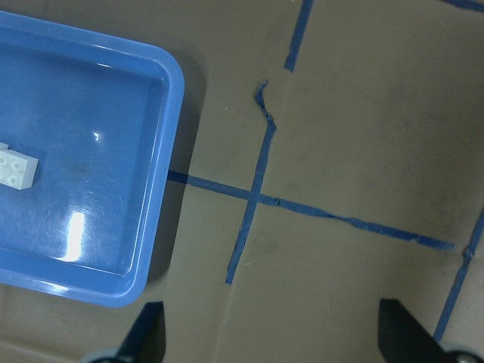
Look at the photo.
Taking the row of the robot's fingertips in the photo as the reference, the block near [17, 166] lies above it.
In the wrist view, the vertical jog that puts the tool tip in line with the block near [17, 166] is 55 mm up.
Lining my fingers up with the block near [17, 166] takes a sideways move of 243 mm to the left.
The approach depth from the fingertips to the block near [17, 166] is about 202 mm.
